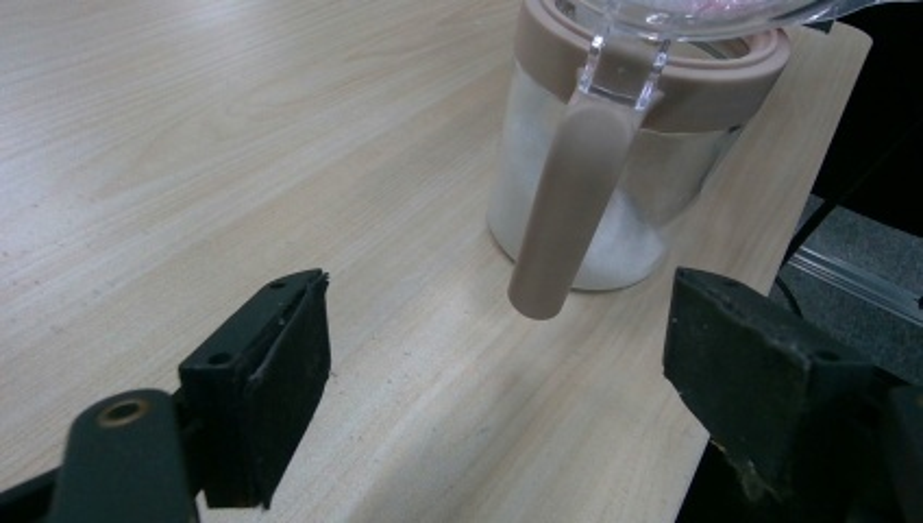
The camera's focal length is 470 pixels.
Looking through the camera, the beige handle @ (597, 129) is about 0.11 metres away.
